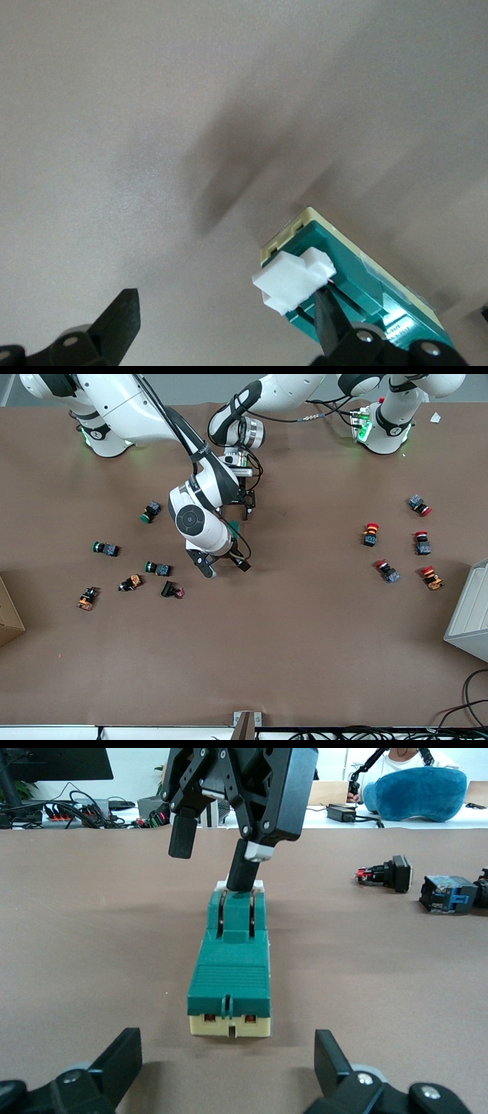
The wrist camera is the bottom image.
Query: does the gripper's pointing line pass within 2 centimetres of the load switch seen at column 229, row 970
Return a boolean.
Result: false
